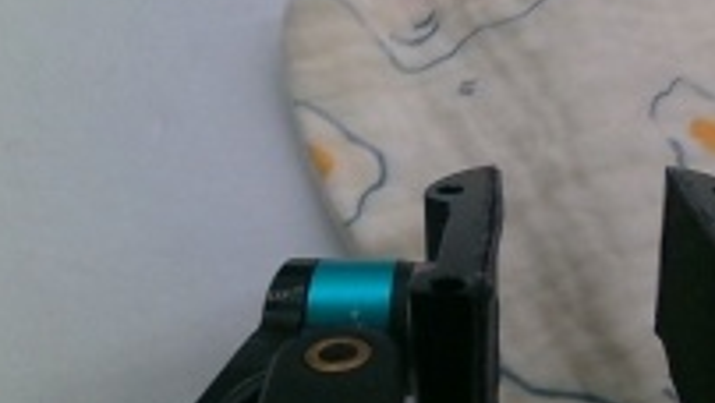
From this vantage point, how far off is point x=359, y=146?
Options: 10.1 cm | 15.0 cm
15.0 cm
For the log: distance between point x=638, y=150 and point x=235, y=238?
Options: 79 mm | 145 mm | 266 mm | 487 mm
79 mm
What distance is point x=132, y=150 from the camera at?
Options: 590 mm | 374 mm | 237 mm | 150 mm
150 mm
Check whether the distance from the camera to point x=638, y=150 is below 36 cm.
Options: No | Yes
Yes
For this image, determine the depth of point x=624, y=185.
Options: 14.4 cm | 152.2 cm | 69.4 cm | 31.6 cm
14.4 cm
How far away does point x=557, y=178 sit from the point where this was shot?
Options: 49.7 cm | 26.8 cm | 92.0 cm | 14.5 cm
14.5 cm
